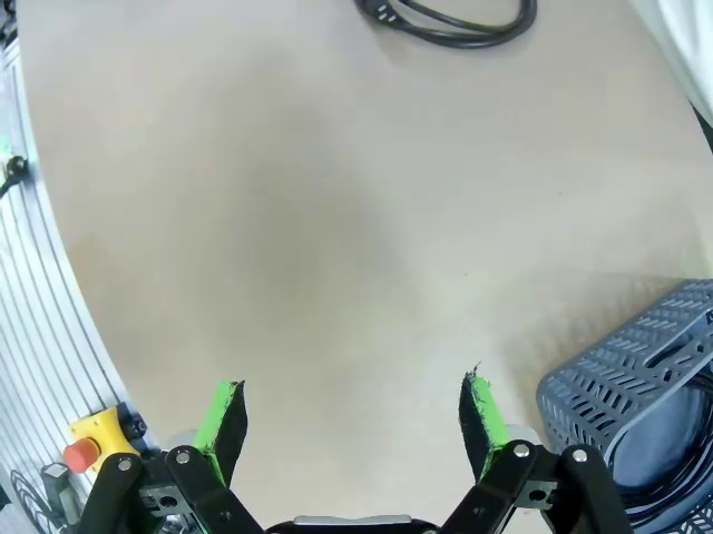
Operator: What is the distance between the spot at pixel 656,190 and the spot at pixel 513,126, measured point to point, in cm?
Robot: 14.9 centimetres
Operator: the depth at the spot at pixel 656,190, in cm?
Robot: 27.8 centimetres
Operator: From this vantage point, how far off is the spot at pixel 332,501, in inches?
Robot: 11.8 inches
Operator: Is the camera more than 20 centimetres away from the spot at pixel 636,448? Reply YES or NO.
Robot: YES
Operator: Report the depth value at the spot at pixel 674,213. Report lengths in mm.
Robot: 279 millimetres
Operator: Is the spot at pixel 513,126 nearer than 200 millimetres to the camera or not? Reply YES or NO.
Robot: NO
